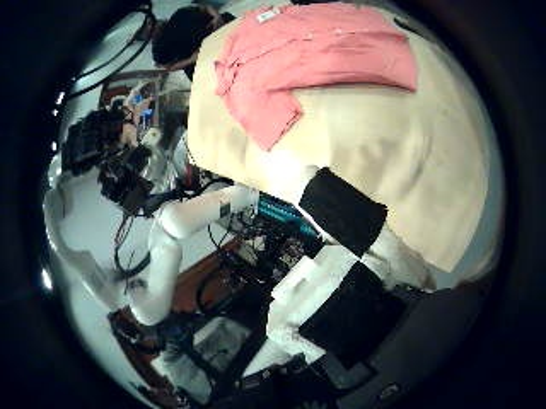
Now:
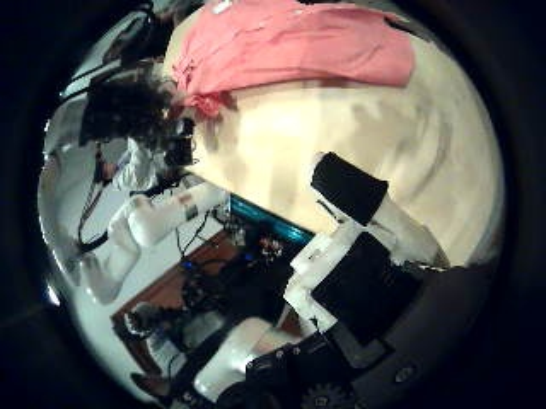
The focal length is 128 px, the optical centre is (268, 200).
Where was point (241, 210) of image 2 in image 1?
[268, 212]
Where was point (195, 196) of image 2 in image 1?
[227, 195]
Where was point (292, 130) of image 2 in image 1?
[328, 140]
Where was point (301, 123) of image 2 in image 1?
[334, 135]
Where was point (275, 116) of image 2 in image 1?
[314, 129]
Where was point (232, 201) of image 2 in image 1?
[260, 203]
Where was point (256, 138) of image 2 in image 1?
[296, 145]
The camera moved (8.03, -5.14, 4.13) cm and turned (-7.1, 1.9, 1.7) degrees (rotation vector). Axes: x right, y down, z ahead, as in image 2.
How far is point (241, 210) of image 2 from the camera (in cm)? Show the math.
In image 1: (268, 212)
Lens distortion: small
With the camera's turn undone = (268, 212) rotated by (7.1, -1.9, -1.7) degrees = (264, 196)
Parallax in x = 264 − 241 = 23 px
Pixels from centre = 264 − 268 = -4 px
Depth = (focal length × move right − pixels from centre × move ahead) / parallax = (128 × 8.03 − (-4) × 4.13) / 23 = (1027.84 − (-16.52)) / 23 = 1044.36 / 23 = 45.4 cm
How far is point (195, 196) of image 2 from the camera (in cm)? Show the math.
In image 1: (227, 195)
Lens distortion: too large to triangulate
Depth ≈ 36.5 cm
